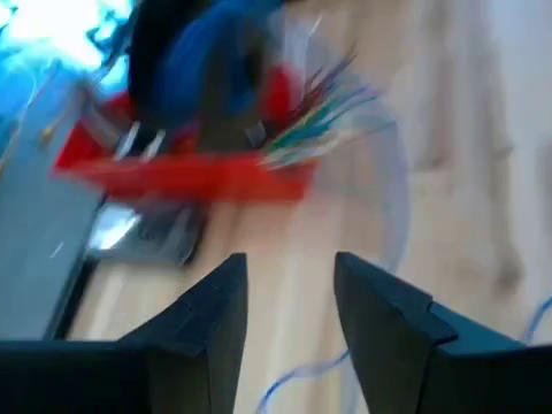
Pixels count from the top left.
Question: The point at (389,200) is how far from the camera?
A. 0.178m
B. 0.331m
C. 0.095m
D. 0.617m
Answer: B. 0.331m

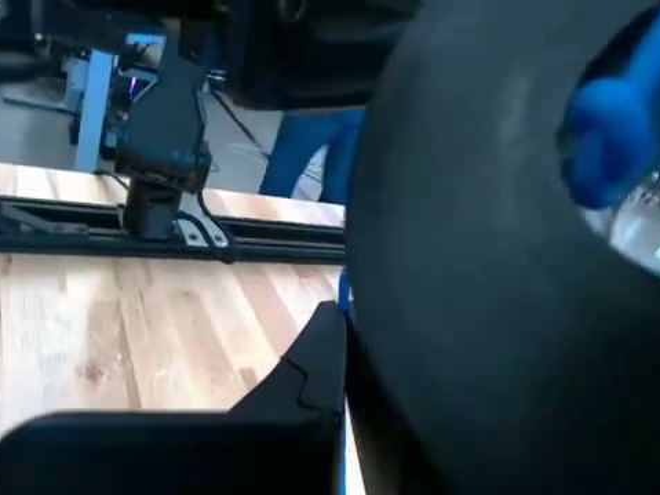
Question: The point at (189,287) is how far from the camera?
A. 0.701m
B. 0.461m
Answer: B. 0.461m

